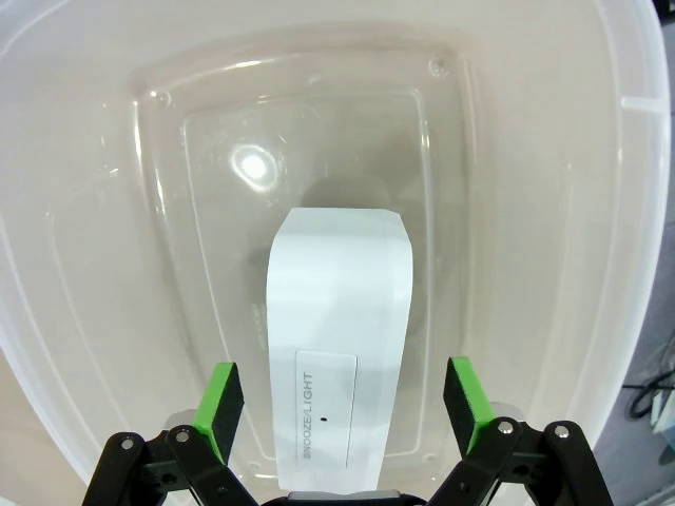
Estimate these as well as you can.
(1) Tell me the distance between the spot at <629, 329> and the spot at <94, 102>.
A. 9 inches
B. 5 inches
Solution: A. 9 inches
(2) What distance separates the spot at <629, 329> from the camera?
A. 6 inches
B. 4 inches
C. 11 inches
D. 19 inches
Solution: B. 4 inches
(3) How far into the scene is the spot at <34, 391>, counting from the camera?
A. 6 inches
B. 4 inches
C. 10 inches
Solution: B. 4 inches
